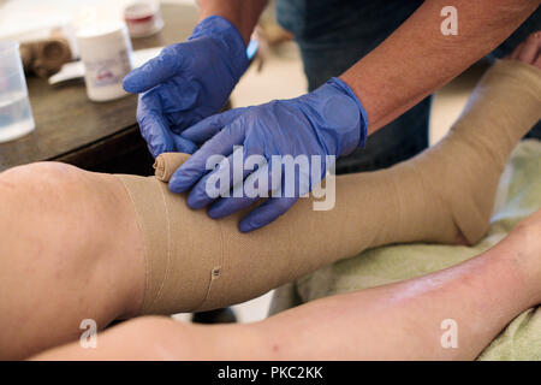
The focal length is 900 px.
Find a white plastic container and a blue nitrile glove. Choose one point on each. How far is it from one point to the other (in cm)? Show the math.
White plastic container: pixel (105, 60), depth ≈ 110.2 cm
Blue nitrile glove: pixel (268, 138), depth ≈ 90.0 cm
Difference across the image ≈ 22.8 cm
Depth difference = 110.2 - 90.0 = 20.2 cm
Total distance = √(difference across the image² + depth difference²) = √(22.8² + 20.2²) = 30.5 cm
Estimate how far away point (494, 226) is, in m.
1.06
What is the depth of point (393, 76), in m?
0.95
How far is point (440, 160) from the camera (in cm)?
105.3
